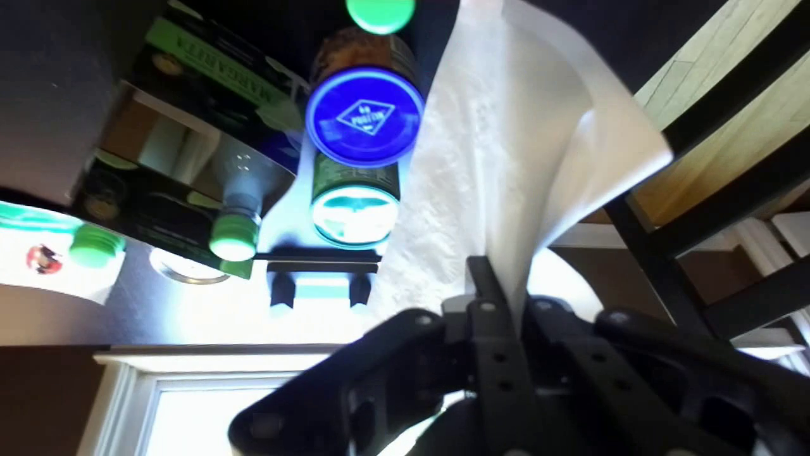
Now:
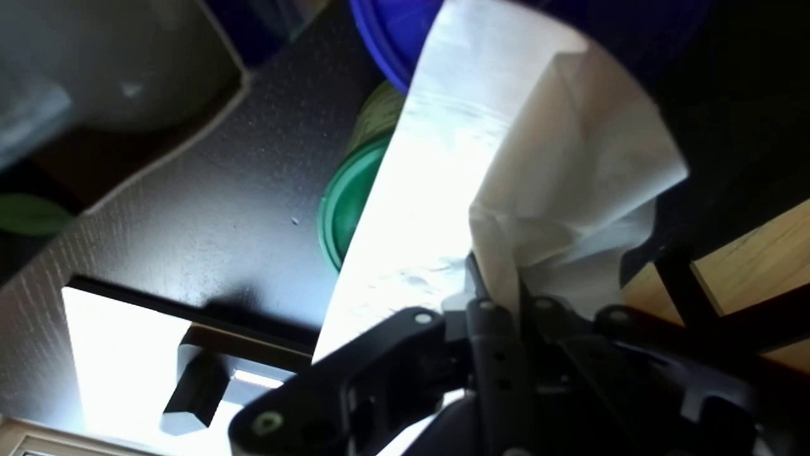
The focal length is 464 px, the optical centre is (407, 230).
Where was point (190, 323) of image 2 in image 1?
[267, 261]
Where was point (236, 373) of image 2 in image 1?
[300, 281]
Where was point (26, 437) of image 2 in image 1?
[157, 381]
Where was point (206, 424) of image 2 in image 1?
[291, 307]
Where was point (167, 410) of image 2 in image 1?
[271, 304]
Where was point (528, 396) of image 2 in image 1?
on the gripper
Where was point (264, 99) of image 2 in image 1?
hidden
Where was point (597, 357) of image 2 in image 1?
on the gripper
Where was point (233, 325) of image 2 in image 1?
[289, 256]
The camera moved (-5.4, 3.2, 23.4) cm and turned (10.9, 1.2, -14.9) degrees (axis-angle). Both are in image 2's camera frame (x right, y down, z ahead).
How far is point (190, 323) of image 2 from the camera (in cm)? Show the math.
In image 1: (267, 261)
Lens distortion: small
Without the rotation = (267, 261) rotated by (-10.9, -1.2, 14.9) degrees = (238, 311)
Parallax in x = 238 - 190 = 48 px
Pixels from centre = 238 - 407 = -169 px
Depth = (focal length * move right - pixels from centre * move ahead) / parallax = (464 * (-5.4) - (-169) * 23.4) / 48 = (-2505.6 - (-3954.6)) / 48 = 1449 / 48 = 30.2 cm
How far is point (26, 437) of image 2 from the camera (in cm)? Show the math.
In image 1: (157, 381)
Lens distortion: small
Without the rotation = (157, 381) rotated by (-10.9, -1.2, 14.9) degrees = (81, 408)
Parallax in x = 81 - 26 = 55 px
Pixels from centre = 81 - 407 = -326 px
Depth = (focal length * move right - pixels from centre * move ahead) / parallax = (464 * (-5.4) - (-326) * 23.4) / 55 = (-2505.6 - (-7628.4)) / 55 = 5122.8 / 55 = 93.1 cm
